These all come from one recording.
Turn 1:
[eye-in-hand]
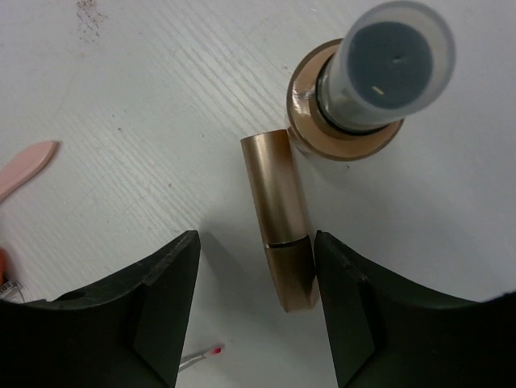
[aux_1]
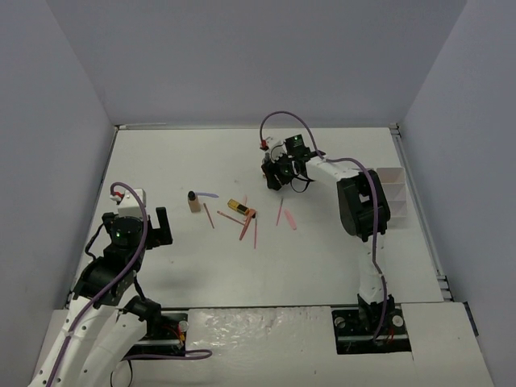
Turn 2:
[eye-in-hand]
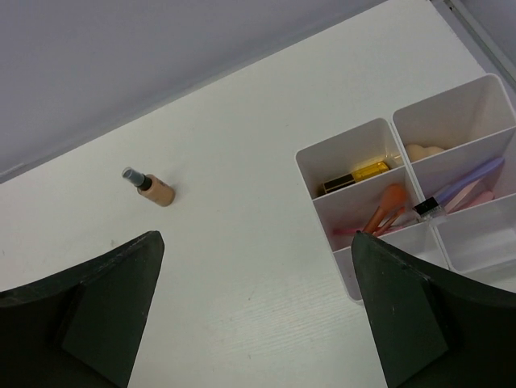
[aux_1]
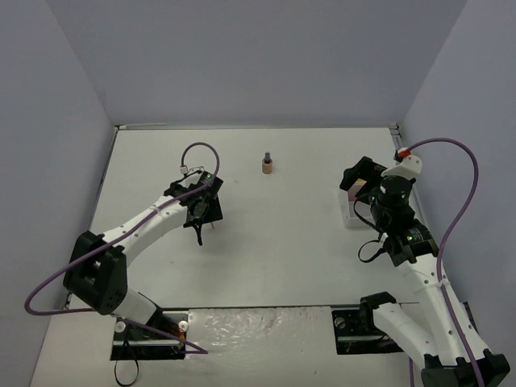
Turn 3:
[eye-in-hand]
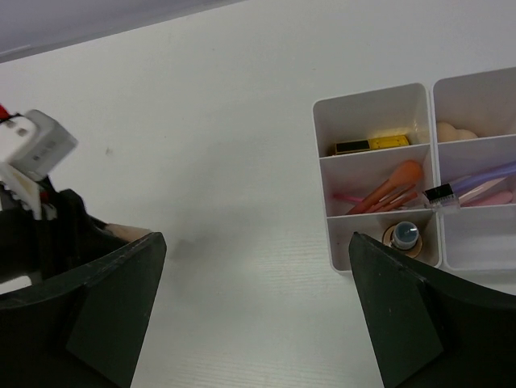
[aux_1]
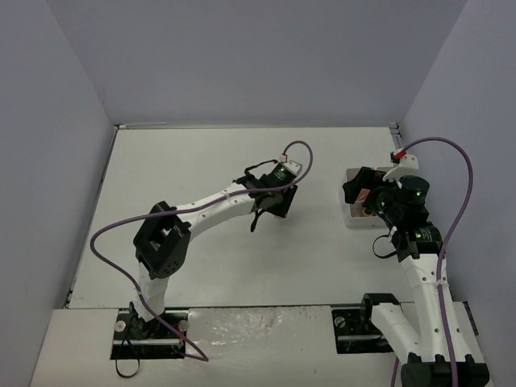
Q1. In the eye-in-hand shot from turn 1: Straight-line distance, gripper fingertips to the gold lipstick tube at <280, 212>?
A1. The gap from the gripper tips to the gold lipstick tube at <280, 212> is around 2.3 centimeters.

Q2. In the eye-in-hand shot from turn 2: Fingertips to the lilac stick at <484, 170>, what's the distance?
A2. The lilac stick at <484, 170> is located 28.7 centimeters from the end effector's fingertips.

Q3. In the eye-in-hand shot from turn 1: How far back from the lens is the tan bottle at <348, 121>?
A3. The range from the camera to the tan bottle at <348, 121> is 7.2 centimeters.

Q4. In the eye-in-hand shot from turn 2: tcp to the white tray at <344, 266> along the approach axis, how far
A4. Along the tool axis, the white tray at <344, 266> sits beyond the tool tip by 7.3 centimeters.

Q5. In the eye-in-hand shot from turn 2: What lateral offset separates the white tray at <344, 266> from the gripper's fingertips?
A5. The side-to-side move that centers the gripper on the white tray at <344, 266> is 9.0 centimeters right.

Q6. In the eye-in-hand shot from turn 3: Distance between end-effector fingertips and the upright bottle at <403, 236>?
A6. The distance from the fingertips to the upright bottle at <403, 236> is 16.4 centimeters.

